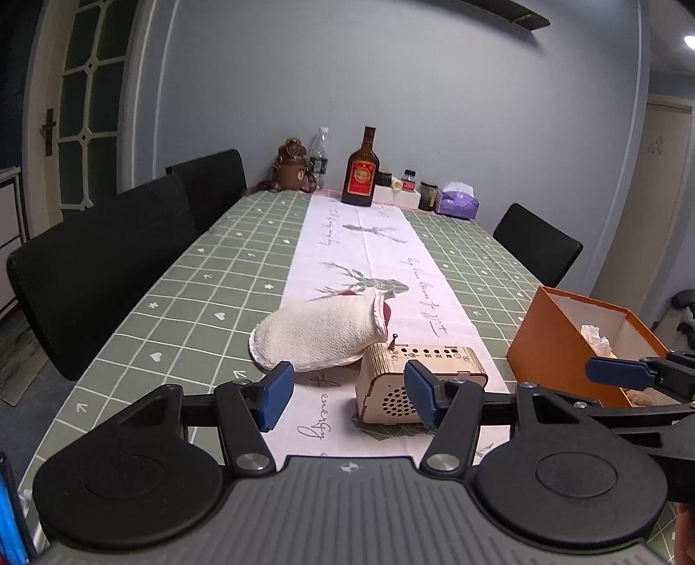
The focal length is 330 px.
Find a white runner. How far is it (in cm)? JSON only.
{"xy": [353, 248], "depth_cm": 67.0}
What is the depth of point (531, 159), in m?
1.088
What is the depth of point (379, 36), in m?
0.864
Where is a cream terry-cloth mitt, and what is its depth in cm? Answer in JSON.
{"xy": [324, 332], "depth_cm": 34.4}
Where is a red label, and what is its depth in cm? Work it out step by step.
Pixel: (363, 171)
Endpoints: (358, 195), (364, 161)
Size in pixels = sqrt((364 - 358)^2 + (195 - 161)^2) = 35 px
Physical size: about 10.6 cm
Distance from the camera = focal length * physical size / size in pixels = 330 * 10.6 / 35 = 99.9 cm
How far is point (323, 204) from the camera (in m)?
0.948
